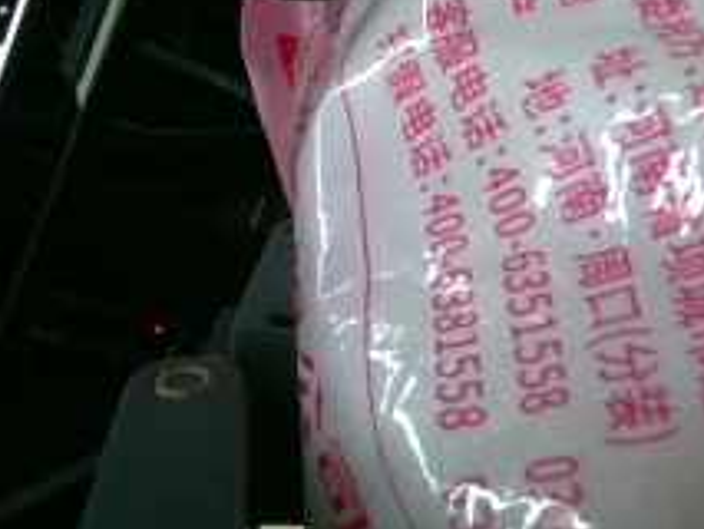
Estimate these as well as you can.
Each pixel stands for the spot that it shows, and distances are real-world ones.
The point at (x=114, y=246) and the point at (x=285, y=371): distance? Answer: 1808 mm
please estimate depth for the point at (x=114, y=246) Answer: 1805 mm
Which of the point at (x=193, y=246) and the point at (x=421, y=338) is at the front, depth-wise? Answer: the point at (x=421, y=338)
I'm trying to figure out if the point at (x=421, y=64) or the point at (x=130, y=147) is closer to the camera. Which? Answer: the point at (x=421, y=64)
